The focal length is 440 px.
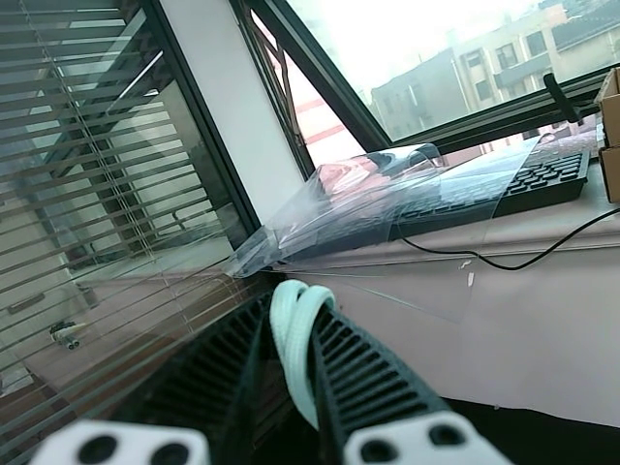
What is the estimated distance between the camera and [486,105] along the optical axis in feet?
2.76

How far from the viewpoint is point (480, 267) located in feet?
1.81

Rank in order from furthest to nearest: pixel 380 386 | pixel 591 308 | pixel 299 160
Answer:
pixel 299 160 > pixel 591 308 > pixel 380 386

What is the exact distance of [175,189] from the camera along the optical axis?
80.9cm

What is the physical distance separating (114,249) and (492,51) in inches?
29.09

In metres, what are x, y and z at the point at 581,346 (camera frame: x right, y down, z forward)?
(0.319, 0.142, 0.513)

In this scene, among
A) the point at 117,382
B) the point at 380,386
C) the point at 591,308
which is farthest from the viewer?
the point at 117,382

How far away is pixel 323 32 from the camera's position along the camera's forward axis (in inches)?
36.94

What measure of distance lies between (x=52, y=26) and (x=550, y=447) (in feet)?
3.08

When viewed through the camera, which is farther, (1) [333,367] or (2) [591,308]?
(2) [591,308]

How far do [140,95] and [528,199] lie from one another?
654 millimetres

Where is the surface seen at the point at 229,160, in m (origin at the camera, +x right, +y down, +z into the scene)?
(-0.153, -0.125, 0.860)

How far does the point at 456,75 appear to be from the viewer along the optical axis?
0.85m

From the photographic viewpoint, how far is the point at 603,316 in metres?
0.48

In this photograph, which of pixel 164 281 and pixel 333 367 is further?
pixel 164 281

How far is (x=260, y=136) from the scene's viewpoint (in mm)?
919

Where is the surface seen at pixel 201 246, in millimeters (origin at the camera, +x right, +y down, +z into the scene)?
(-198, 42, 827)

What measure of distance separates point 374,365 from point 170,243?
735mm

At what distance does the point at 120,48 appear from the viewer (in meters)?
0.78

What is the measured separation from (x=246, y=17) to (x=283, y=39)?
90 mm

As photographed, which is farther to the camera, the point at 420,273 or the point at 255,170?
the point at 255,170

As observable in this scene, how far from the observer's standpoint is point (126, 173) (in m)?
0.75

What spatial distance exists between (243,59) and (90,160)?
385mm
